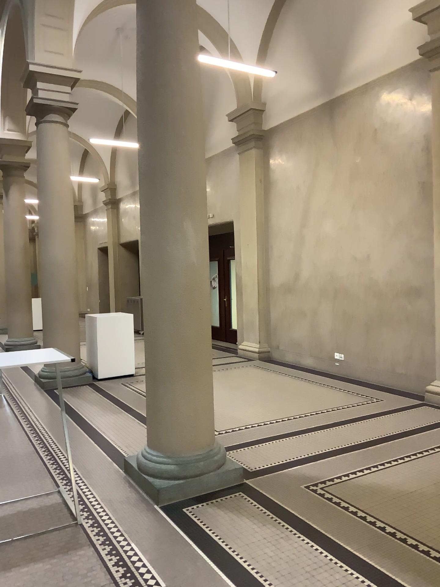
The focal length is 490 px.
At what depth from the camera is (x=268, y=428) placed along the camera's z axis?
16.1 feet

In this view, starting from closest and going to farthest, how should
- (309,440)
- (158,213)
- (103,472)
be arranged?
(158,213) → (103,472) → (309,440)

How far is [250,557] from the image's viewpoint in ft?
8.93

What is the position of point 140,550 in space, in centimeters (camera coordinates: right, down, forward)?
(-46, 152, 283)

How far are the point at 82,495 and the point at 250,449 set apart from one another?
1.57 m

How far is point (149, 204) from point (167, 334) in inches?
38.6

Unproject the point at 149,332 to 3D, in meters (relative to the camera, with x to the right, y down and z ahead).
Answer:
(-0.53, 0.34, 3.68)

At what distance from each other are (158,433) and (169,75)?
2.67 meters

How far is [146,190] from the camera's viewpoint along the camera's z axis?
3627 millimetres

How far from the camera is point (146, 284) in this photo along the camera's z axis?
3.65m

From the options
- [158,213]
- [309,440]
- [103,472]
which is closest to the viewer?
[158,213]

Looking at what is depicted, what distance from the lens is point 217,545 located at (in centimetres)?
284

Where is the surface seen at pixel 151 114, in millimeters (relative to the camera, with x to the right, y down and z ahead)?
(-498, -1264, 3586)

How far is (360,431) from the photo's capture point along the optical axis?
190 inches

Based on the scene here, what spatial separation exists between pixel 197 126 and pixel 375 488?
2.99 m

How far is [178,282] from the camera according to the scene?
365cm

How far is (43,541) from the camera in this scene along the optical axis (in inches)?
117

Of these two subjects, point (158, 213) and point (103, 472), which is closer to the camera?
point (158, 213)

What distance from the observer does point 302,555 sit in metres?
2.75

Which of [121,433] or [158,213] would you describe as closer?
[158,213]

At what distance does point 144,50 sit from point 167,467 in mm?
3054

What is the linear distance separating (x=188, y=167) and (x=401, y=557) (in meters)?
2.86
